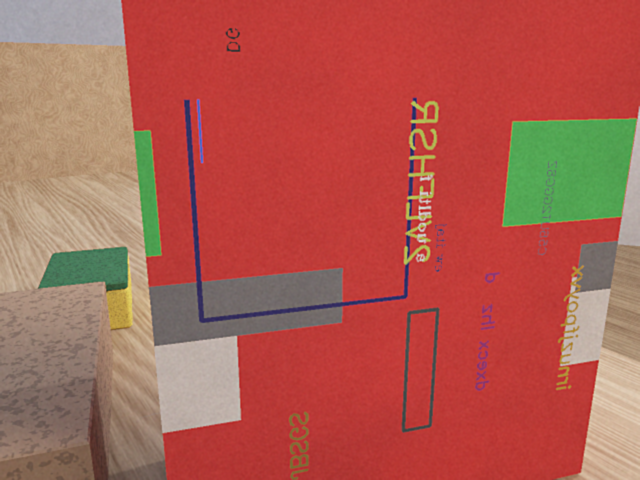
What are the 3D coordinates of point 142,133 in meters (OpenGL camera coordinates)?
(-0.049, 0.029, -0.150)

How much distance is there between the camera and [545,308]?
0.208 metres

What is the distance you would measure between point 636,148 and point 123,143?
293.1 centimetres

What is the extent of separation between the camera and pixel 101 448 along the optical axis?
0.220 metres

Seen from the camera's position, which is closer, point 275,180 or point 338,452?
point 275,180

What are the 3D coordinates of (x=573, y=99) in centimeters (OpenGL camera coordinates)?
(8.7, 4.8, -18.6)

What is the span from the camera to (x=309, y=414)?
0.626ft

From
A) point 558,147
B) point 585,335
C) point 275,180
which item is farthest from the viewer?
point 585,335

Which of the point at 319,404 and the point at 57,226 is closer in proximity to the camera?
the point at 319,404

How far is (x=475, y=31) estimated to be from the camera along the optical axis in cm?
17.0

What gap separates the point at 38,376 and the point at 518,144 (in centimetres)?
20.8

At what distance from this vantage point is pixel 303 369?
18.5 cm

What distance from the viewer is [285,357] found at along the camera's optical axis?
18.2 cm

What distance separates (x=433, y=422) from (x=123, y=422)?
0.524 ft

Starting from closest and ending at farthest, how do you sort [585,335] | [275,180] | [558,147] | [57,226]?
[275,180]
[558,147]
[585,335]
[57,226]

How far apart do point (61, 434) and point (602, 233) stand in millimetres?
208

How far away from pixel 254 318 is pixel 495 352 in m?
0.095

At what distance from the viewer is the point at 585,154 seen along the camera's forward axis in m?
0.194

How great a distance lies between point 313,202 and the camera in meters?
0.170

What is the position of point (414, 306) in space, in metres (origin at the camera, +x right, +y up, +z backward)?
(0.033, -0.023, -0.191)

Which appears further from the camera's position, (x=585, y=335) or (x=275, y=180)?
(x=585, y=335)

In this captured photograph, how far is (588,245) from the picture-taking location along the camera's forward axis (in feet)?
0.673

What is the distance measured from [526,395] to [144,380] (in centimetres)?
20.8
